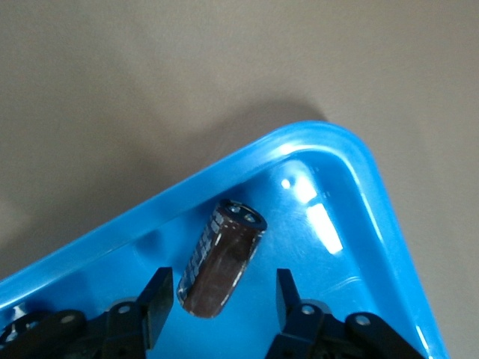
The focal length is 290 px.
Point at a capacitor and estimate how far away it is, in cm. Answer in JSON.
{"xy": [221, 258], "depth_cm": 14.0}
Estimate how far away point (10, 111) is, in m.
0.143
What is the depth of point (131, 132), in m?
0.152
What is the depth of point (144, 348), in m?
0.086
